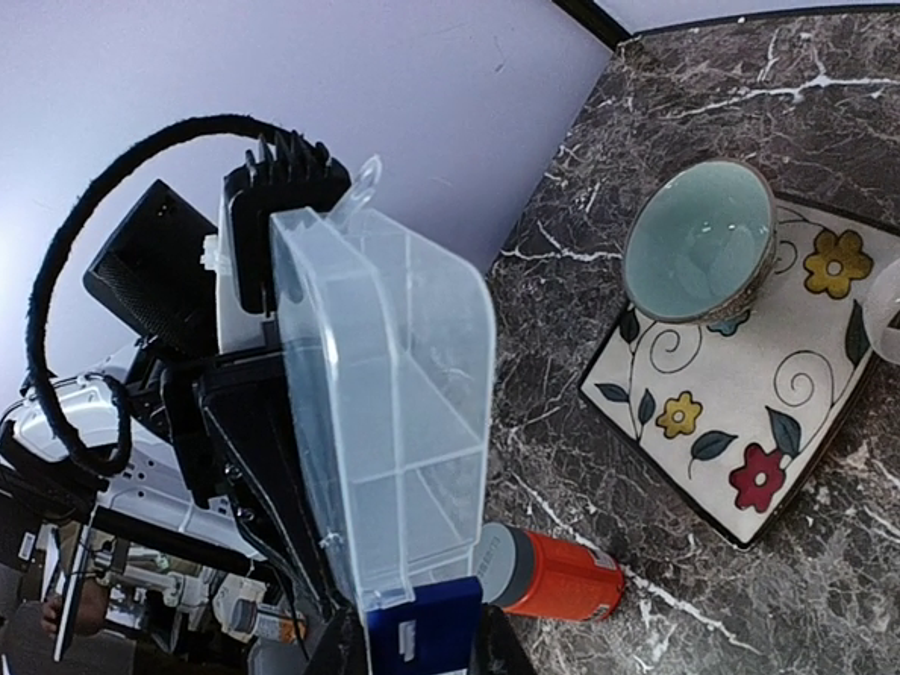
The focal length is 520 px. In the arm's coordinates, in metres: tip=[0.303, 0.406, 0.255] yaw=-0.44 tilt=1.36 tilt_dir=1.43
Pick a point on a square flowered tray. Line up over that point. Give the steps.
Square flowered tray: at (735, 405)
Spot straight below the gripper: (798, 646)
Error right in the image ~ 0.016 m (measured in the arm's xy plane; from this camera angle, the point appears left of the landing spot)
Error up in the image ~ 0.151 m
Image right, in the arm's axes = (cos(yaw), sin(yaw)) = (cos(-0.44), sin(-0.44)) = (0.905, -0.426)
Image up, in the arm's axes = (-sin(yaw), cos(yaw)) = (0.426, 0.905)
Move = error right * image right + error up * image up = 0.016 * (0.905, -0.426) + 0.151 * (0.426, 0.905) = (0.079, 0.130) m
Target = tip + move = (0.303, 0.406) + (0.079, 0.130) = (0.382, 0.536) m
Length of the move = sqrt(0.079**2 + 0.130**2) = 0.152 m
Lined up already (within 0.02 m)? 0.152 >= 0.02, so no
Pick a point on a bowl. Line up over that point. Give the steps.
Bowl: at (700, 249)
Spot straight below the gripper: (798, 646)
Error right in the image ~ 0.055 m (measured in the arm's xy plane; from this camera angle, the point appears left of the landing spot)
Error up in the image ~ 0.248 m
Image right, in the arm's axes = (cos(yaw), sin(yaw)) = (cos(-0.44), sin(-0.44)) = (0.905, -0.426)
Image up, in the arm's axes = (-sin(yaw), cos(yaw)) = (0.426, 0.905)
Move = error right * image right + error up * image up = 0.055 * (0.905, -0.426) + 0.248 * (0.426, 0.905) = (0.155, 0.201) m
Target = tip + move = (0.303, 0.406) + (0.155, 0.201) = (0.458, 0.607) m
Length of the move = sqrt(0.155**2 + 0.201**2) = 0.254 m
Lined up already (within 0.02 m)? 0.254 >= 0.02, so no
